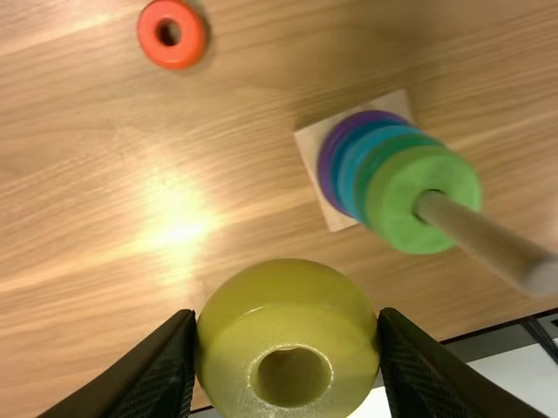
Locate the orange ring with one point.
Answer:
(193, 39)

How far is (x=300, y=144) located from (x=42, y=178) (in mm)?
199

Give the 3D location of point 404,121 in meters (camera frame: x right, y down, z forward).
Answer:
(0.080, -0.056, 0.222)

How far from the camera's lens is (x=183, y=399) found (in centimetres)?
8.0

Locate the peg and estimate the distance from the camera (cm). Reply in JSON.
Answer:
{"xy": [488, 237], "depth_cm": 11.1}

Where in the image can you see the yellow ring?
(252, 305)

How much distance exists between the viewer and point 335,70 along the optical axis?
0.250 meters

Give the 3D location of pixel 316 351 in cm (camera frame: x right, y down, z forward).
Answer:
(0.8, 3.3, 7.8)

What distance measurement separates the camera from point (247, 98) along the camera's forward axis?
252 millimetres

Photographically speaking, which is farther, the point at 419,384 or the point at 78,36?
the point at 78,36

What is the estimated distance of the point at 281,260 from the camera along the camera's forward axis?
0.293 ft

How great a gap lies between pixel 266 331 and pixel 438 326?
303 millimetres

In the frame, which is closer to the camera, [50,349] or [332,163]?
[332,163]

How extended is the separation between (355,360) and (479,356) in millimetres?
351

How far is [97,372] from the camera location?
31.3 cm

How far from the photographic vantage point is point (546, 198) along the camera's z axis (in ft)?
0.957

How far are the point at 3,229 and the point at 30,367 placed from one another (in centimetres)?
13.4

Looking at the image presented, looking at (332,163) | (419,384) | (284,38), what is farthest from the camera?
(284,38)

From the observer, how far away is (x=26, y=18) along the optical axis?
0.745 ft

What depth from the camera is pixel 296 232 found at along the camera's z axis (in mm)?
286
